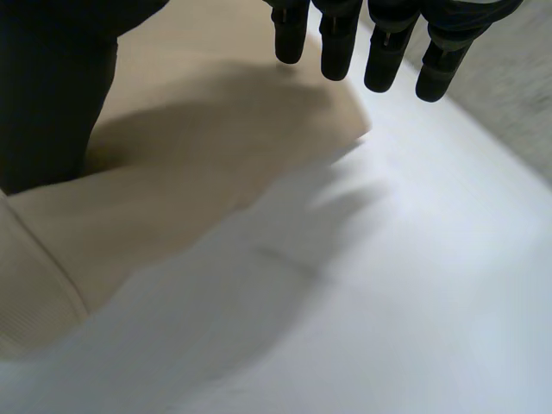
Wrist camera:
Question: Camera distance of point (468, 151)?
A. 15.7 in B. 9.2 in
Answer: A.

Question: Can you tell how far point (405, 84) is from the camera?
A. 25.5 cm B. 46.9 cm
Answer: B.

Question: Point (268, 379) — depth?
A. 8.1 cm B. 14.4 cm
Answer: B.

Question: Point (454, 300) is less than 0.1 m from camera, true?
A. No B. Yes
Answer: A.

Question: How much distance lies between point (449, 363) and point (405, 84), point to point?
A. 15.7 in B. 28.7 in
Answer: A.

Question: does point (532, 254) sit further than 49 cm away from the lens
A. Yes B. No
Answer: B.

